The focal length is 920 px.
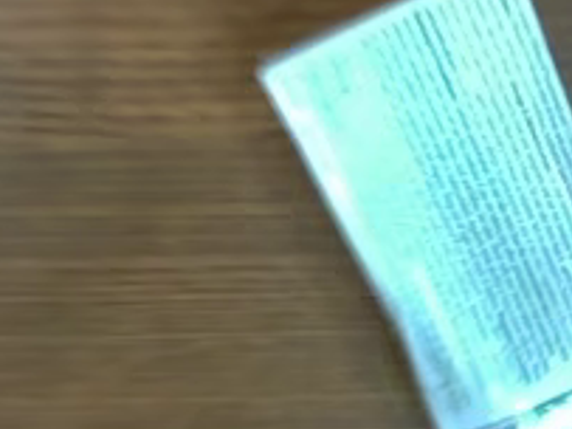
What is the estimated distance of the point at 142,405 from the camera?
0.218 metres

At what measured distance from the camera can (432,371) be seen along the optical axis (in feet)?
0.607

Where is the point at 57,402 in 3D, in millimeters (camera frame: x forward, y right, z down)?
(216, -54, 44)

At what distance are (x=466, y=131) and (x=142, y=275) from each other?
0.081 metres

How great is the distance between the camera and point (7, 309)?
8.21 inches

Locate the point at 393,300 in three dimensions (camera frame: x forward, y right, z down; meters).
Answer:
(0.181, 0.021, 0.017)

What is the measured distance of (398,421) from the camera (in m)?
0.222

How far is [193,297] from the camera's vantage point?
210 millimetres

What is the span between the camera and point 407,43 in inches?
6.60

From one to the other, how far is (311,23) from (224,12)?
0.061 ft

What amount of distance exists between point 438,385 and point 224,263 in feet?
0.181

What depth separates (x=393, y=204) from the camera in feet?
0.574

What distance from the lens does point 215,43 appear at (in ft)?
0.633

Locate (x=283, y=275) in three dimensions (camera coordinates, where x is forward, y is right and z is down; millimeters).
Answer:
(210, -1, 14)

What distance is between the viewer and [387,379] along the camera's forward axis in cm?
21.9

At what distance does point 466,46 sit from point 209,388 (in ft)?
0.331

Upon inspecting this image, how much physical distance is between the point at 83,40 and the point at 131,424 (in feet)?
0.298

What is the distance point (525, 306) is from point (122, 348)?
0.301 feet
